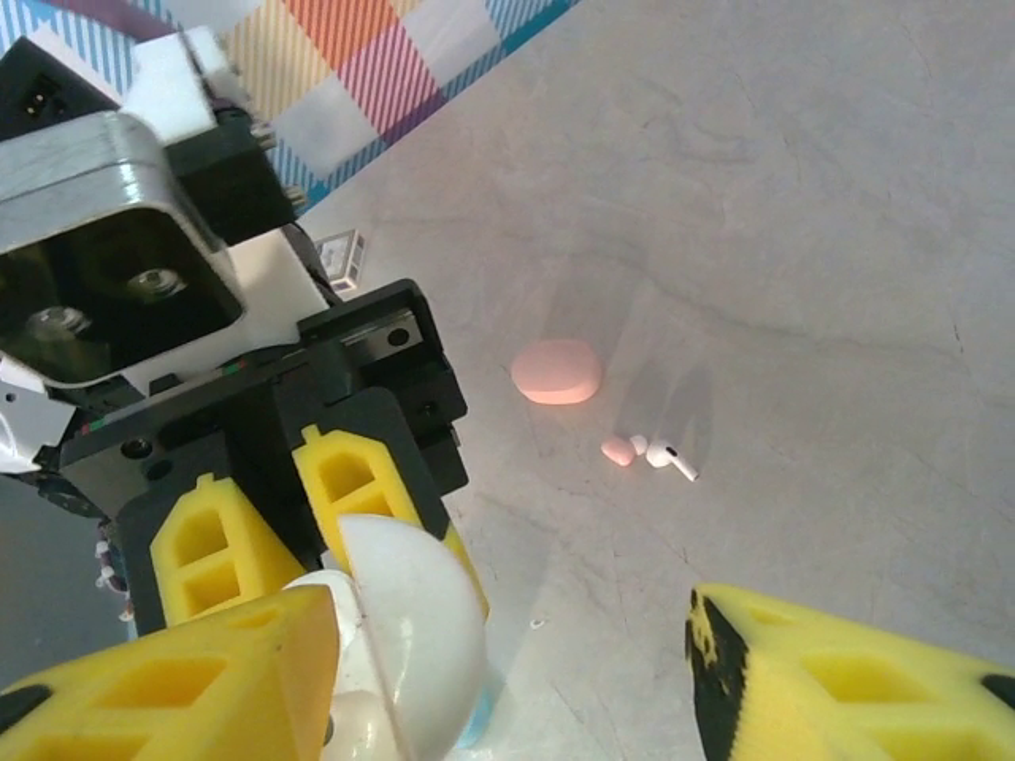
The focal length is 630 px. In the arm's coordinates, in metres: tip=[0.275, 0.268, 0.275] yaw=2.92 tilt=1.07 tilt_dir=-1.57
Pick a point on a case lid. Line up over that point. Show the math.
Case lid: at (416, 627)
Going straight down, the gripper lands at: (710, 727)
Gap right in the picture ≈ -0.018 m
Gap up in the picture ≈ 0.001 m
Picture right, in the arm's axes = (cos(yaw), sin(yaw)) = (cos(2.92), sin(2.92)) = (-0.976, 0.220)
Picture up, in the arm's axes = (-sin(yaw), cos(yaw)) = (-0.220, -0.976)
Move = gap right × picture right + gap up × picture up = -0.018 × (-0.976, 0.220) + 0.001 × (-0.220, -0.976) = (0.017, -0.005) m
Goal = tip + move = (0.275, 0.268) + (0.017, -0.005) = (0.292, 0.263) m
Length of the move = √(0.017² + (-0.005)²) = 0.018 m
Lined up to begin with (within 0.02 m)? 0.018 < 0.02, so yes
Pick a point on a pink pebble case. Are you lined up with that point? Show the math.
Pink pebble case: at (557, 371)
Going straight down, the gripper lands at: (710, 727)
Gap right in the picture ≈ -0.058 m
Gap up in the picture ≈ 0.205 m
Picture right, in the arm's axes = (cos(yaw), sin(yaw)) = (cos(2.92), sin(2.92)) = (-0.976, 0.220)
Picture up, in the arm's axes = (-sin(yaw), cos(yaw)) = (-0.220, -0.976)
Move = gap right × picture right + gap up × picture up = -0.058 × (-0.976, 0.220) + 0.205 × (-0.220, -0.976) = (0.012, -0.213) m
Goal = tip + move = (0.275, 0.268) + (0.012, -0.213) = (0.287, 0.055) m
Length of the move = √(0.012² + (-0.213)²) = 0.213 m
Lined up (within 0.02 m)? 0.213 ≥ 0.02, so no
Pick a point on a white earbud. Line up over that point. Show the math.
White earbud: at (670, 458)
Going straight down, the gripper lands at: (710, 727)
Gap right in the picture ≈ 0.003 m
Gap up in the picture ≈ 0.138 m
Picture right, in the arm's axes = (cos(yaw), sin(yaw)) = (cos(2.92), sin(2.92)) = (-0.976, 0.220)
Picture up, in the arm's axes = (-sin(yaw), cos(yaw)) = (-0.220, -0.976)
Move = gap right × picture right + gap up × picture up = 0.003 × (-0.976, 0.220) + 0.138 × (-0.220, -0.976) = (-0.033, -0.134) m
Goal = tip + move = (0.275, 0.268) + (-0.033, -0.134) = (0.242, 0.134) m
Length of the move = √((-0.033)² + (-0.134)²) = 0.138 m
Lined up to begin with (within 0.02 m)? 0.138 ≥ 0.02, so no
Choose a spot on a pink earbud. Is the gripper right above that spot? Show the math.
Pink earbud: at (616, 452)
Going straight down, the gripper lands at: (710, 727)
Gap right in the picture ≈ -0.028 m
Gap up in the picture ≈ 0.147 m
Picture right, in the arm's axes = (cos(yaw), sin(yaw)) = (cos(2.92), sin(2.92)) = (-0.976, 0.220)
Picture up, in the arm's axes = (-sin(yaw), cos(yaw)) = (-0.220, -0.976)
Move = gap right × picture right + gap up × picture up = -0.028 × (-0.976, 0.220) + 0.147 × (-0.220, -0.976) = (-0.005, -0.150) m
Goal = tip + move = (0.275, 0.268) + (-0.005, -0.150) = (0.270, 0.118) m
Length of the move = √((-0.005)² + (-0.150)²) = 0.150 m
Lined up (within 0.02 m)? 0.150 ≥ 0.02, so no
